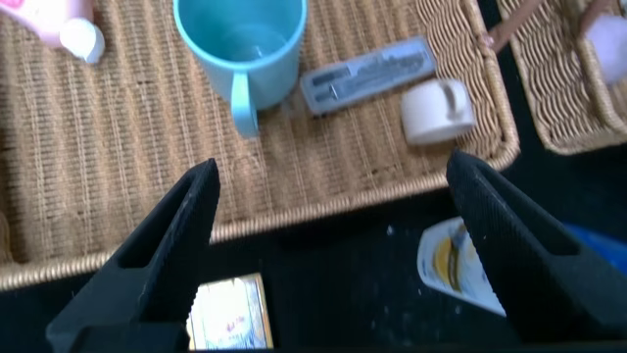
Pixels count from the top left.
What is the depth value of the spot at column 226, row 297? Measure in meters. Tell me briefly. About 0.242 m.
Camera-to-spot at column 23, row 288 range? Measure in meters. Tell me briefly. Maybe 0.243 m.
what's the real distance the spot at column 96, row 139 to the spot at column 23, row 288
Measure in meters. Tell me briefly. They're about 0.127 m apart.
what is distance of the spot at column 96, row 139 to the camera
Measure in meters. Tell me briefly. About 0.261 m.
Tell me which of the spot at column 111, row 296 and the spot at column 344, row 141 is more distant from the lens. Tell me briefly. Probably the spot at column 344, row 141.
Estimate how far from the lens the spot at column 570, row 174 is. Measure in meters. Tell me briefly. 0.308 m.
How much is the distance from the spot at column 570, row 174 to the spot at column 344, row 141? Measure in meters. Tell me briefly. Roughly 0.230 m in a straight line.
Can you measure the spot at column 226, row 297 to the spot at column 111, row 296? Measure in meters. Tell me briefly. Best guess: 0.189 m.
